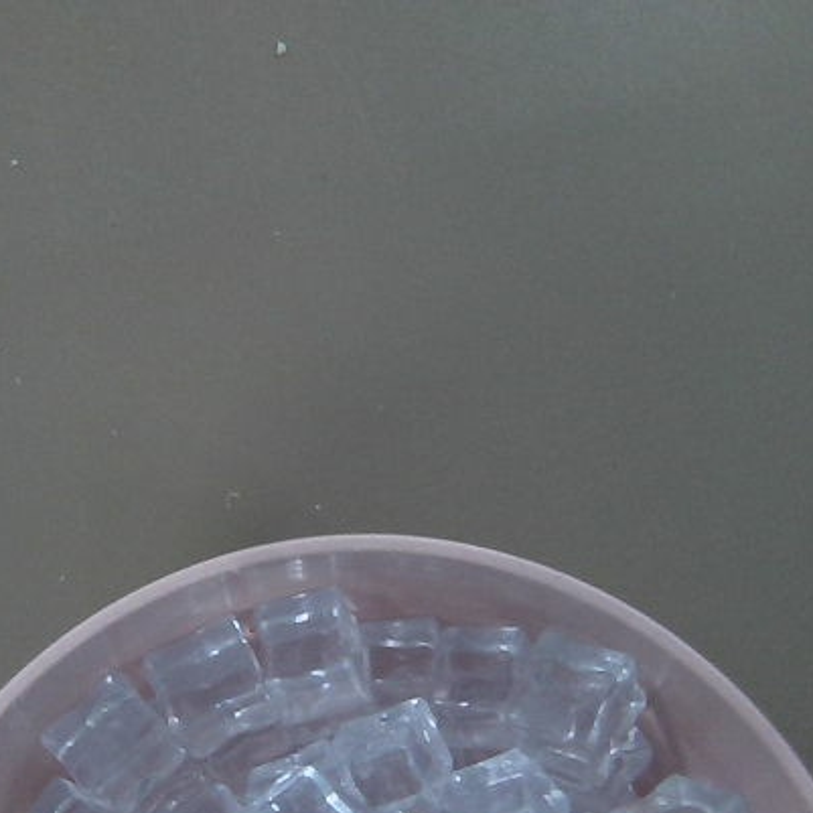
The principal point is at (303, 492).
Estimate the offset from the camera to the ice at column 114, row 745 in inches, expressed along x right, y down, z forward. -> (-1.7, 2.3, 8.6)
